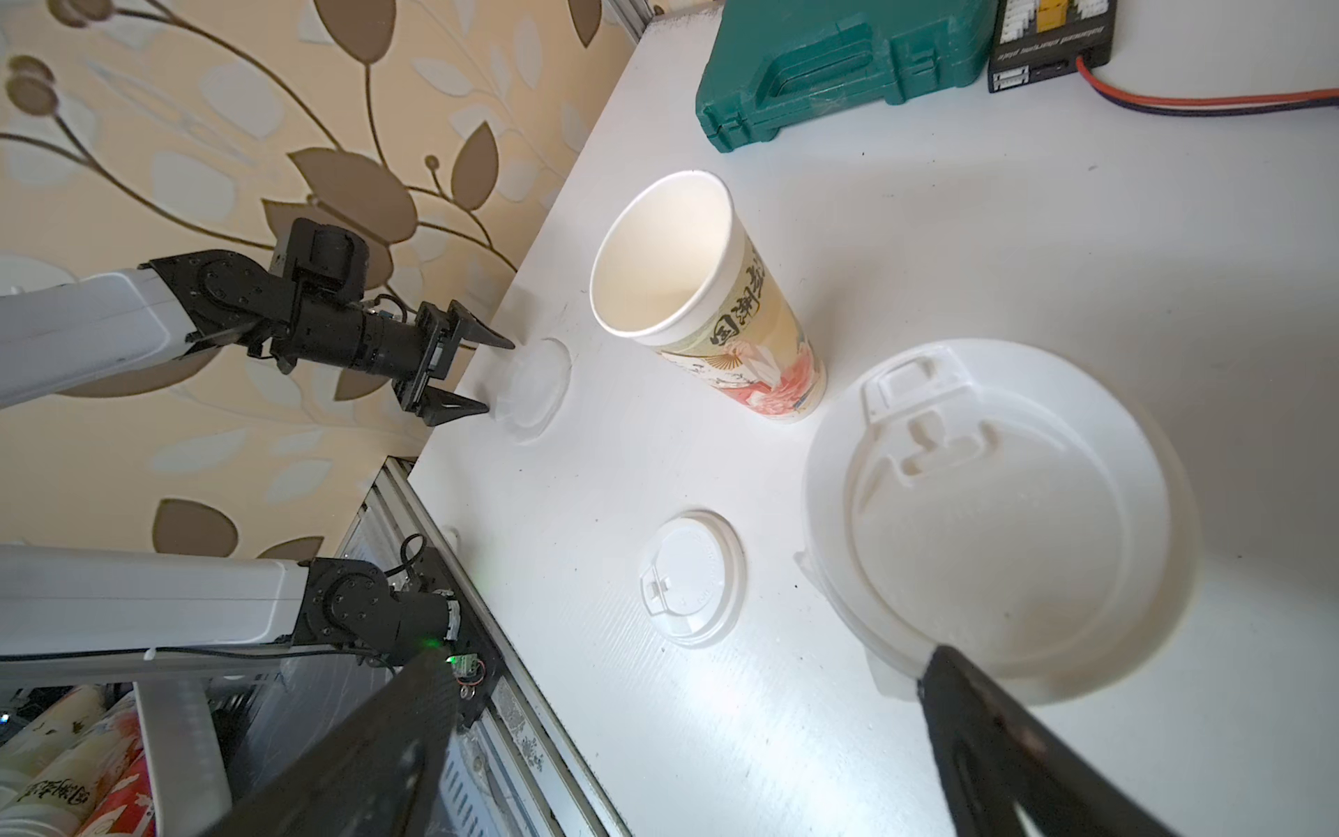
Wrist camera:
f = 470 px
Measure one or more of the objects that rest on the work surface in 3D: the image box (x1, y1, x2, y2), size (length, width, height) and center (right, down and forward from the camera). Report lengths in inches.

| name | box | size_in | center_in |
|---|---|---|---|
| white plastic lid | [640, 511, 744, 647] | [3.1, 3.0, 0.6] | [0.7, 4.3, 13.7] |

